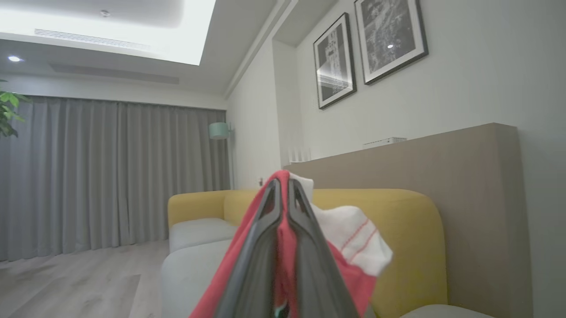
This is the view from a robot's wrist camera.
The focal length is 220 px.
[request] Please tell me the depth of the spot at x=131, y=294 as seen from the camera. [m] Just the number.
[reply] 1.48
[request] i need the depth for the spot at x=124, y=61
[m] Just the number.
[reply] 2.60
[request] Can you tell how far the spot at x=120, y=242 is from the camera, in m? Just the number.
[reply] 2.86
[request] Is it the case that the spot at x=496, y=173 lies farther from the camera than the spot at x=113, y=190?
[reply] no
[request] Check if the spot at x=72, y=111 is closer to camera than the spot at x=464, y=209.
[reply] no
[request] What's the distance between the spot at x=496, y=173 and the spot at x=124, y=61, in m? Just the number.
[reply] 3.55
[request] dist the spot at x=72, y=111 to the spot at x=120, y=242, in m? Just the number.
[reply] 1.86
